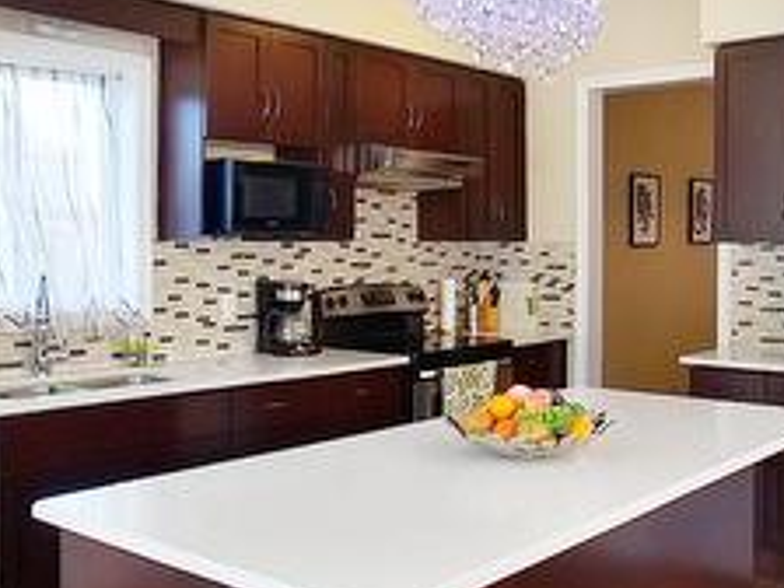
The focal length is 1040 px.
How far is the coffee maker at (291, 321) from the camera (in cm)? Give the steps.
Edge pixels: (287, 280), (287, 356)
Actual size ≈ 34.3 cm
Apparent size = 356 − 280 = 76 px
Depth = focal length × actual size ÷ apparent size = 1040 × 34.3 ÷ 76 = 469.4 cm
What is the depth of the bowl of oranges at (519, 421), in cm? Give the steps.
Edge pixels: (449, 415), (596, 437)
Actual size ≈ 35.1 cm
Apparent size = √((596 − 449)² + (437 − 415)²) = 149 px
Depth = focal length × actual size ÷ apparent size = 1040 × 35.1 ÷ 149 = 245.0 cm
